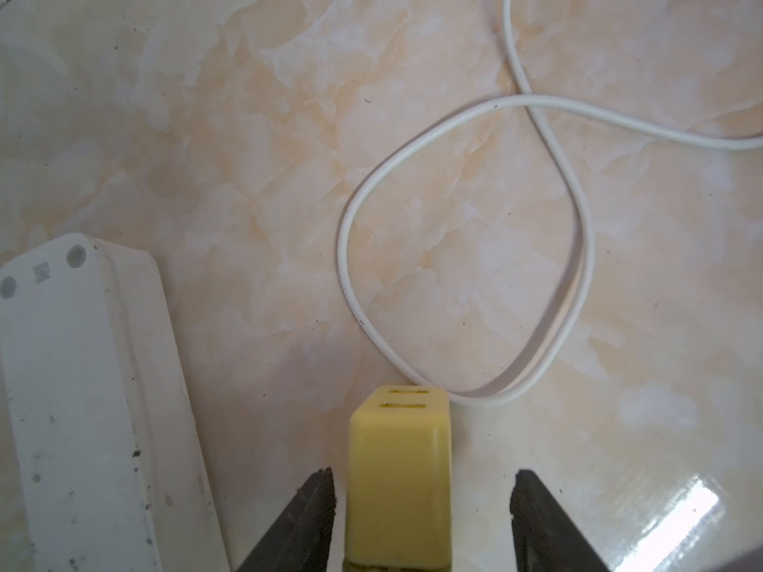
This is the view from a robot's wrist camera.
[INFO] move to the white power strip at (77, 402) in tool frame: Left: 102mm, up: 15mm and forward: 17mm.
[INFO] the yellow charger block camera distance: 79mm.
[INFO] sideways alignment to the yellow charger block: Left: 5mm.
